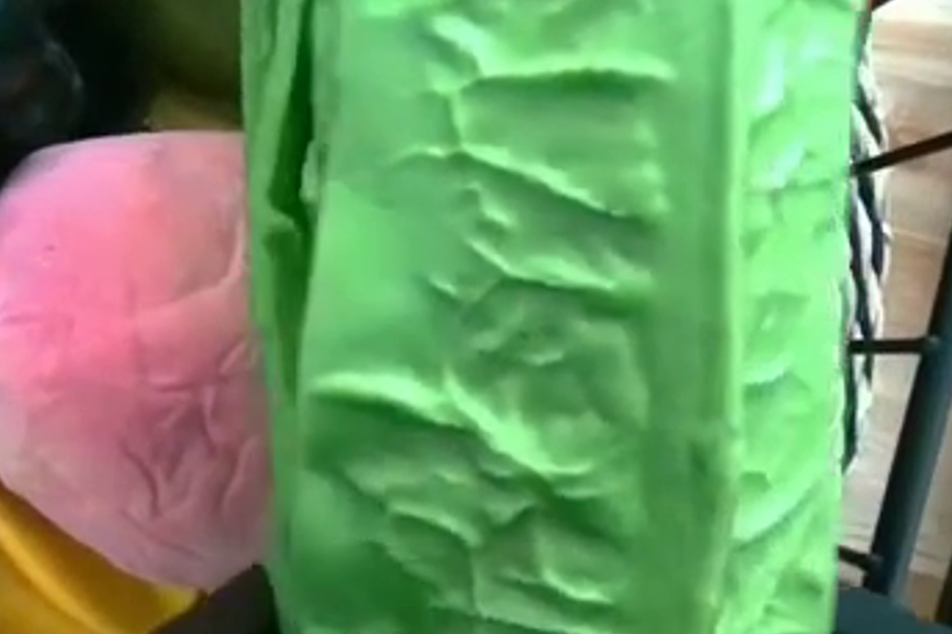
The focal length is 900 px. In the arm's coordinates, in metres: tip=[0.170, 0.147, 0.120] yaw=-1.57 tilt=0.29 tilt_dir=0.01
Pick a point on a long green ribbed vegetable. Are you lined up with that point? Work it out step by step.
Long green ribbed vegetable: at (541, 397)
Where the gripper would land: (534, 573)
Offset right in the picture ~ -0.004 m
Offset up in the picture ~ 0.023 m
Picture right, in the arm's axes = (cos(yaw), sin(yaw)) = (cos(-1.57), sin(-1.57)) = (0.001, -1.000)
Picture up, in the arm's axes = (-sin(yaw), cos(yaw)) = (1.000, 0.001)
Move = offset right * picture right + offset up * picture up = -0.004 * (0.001, -1.000) + 0.023 * (1.000, 0.001) = (0.023, 0.004) m
New position = tip + move = (0.170, 0.147) + (0.023, 0.004) = (0.193, 0.151) m
Length of the move = sqrt(0.023**2 + 0.004**2) = 0.023 m
Lined up (within 0.02 m)? 0.023 >= 0.02, so no
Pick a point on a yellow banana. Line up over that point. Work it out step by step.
Yellow banana: at (42, 588)
Where the gripper would land: (534, 573)
Offset right in the picture ~ -0.081 m
Offset up in the picture ~ -0.014 m
Picture right, in the arm's axes = (cos(yaw), sin(yaw)) = (cos(-1.57), sin(-1.57)) = (0.001, -1.000)
Picture up, in the arm's axes = (-sin(yaw), cos(yaw)) = (1.000, 0.001)
Move = offset right * picture right + offset up * picture up = -0.081 * (0.001, -1.000) + (-0.014) * (1.000, 0.001) = (-0.014, 0.081) m
New position = tip + move = (0.170, 0.147) + (-0.014, 0.081) = (0.156, 0.228) m
Length of the move = sqrt((-0.014)**2 + 0.081**2) = 0.082 m
Already lined up (within 0.02 m)? 0.082 >= 0.02, so no
